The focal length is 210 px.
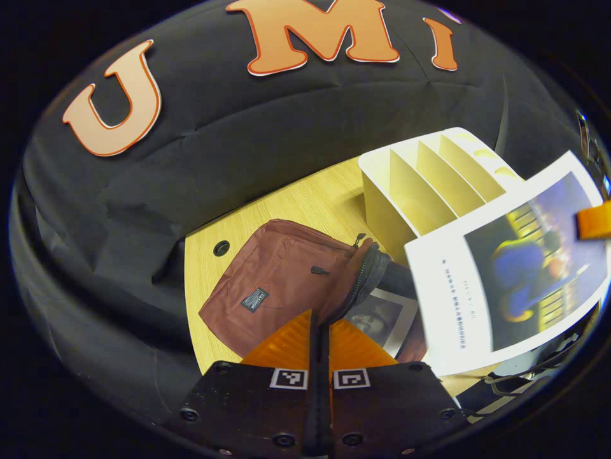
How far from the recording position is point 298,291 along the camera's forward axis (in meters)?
0.275

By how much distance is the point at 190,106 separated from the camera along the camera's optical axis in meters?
0.267

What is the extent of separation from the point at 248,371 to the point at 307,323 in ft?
0.204

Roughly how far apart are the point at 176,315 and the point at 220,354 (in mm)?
255

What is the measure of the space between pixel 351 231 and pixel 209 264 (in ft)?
1.187

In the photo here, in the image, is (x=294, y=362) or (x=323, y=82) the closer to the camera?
(x=294, y=362)

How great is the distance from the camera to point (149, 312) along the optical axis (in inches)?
17.62

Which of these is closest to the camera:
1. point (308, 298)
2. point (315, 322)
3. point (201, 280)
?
point (315, 322)

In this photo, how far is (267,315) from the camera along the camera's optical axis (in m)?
0.262

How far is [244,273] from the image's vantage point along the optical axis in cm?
30.9

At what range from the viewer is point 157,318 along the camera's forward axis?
1.478ft

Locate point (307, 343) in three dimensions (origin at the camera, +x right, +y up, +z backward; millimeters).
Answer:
(1, -71, -96)

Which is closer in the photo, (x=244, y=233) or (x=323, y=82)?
(x=323, y=82)

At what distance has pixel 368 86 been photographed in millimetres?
359

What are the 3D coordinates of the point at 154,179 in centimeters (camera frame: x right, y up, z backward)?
(-34.8, 13.1, -36.0)

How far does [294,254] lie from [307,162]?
32.1 centimetres

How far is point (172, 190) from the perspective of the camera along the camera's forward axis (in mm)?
411

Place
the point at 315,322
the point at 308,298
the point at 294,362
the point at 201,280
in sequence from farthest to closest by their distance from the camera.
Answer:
the point at 201,280, the point at 308,298, the point at 315,322, the point at 294,362

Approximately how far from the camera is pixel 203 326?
382 mm

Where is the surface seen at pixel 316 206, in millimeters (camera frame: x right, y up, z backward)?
(27, 62, -489)

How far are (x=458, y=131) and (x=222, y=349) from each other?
2.538ft

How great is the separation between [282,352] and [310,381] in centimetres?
2.8

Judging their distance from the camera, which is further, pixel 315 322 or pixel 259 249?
pixel 259 249
